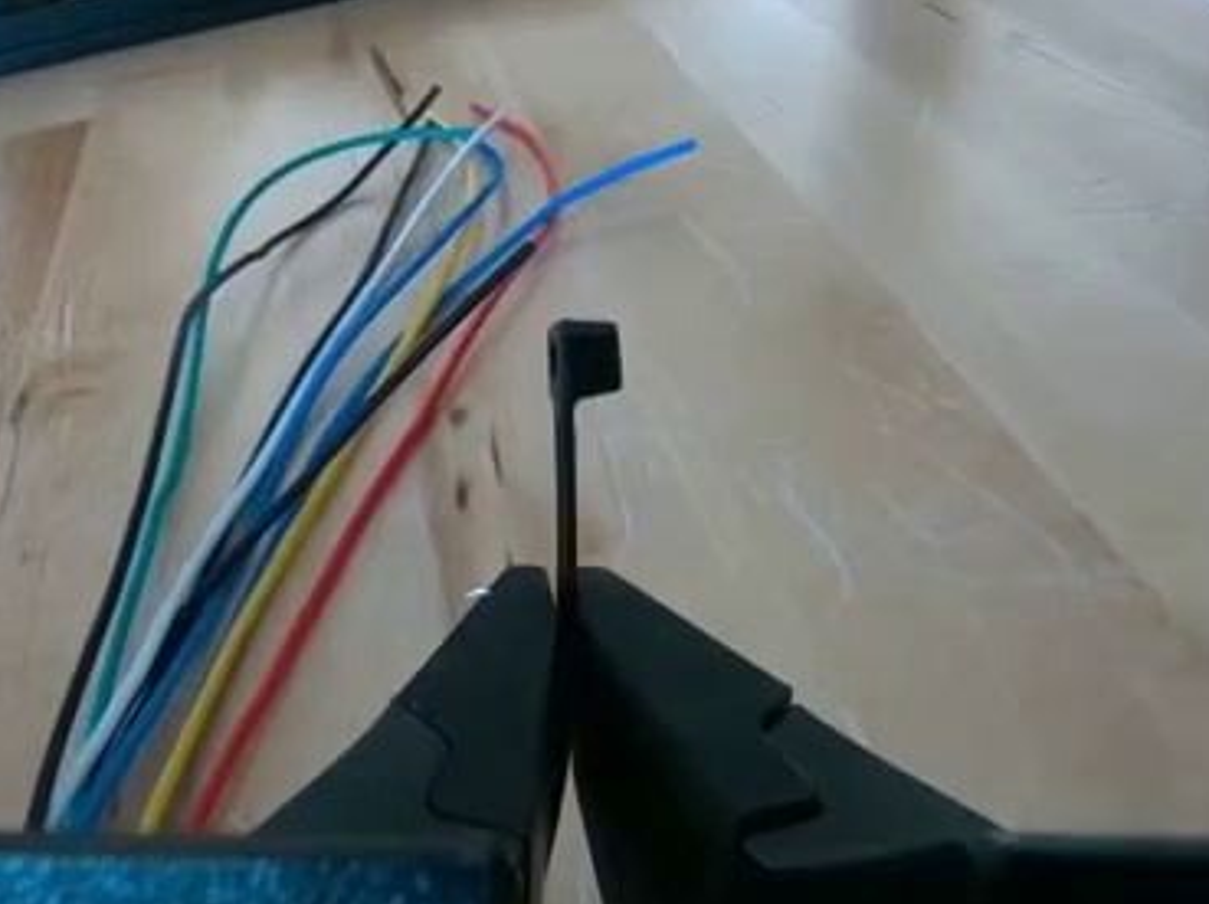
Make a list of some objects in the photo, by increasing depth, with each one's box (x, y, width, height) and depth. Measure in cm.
1. blue wire: [62, 141, 636, 688], 14.6 cm
2. red wire: [187, 118, 373, 714], 14.7 cm
3. yellow wire: [138, 167, 340, 665], 16.4 cm

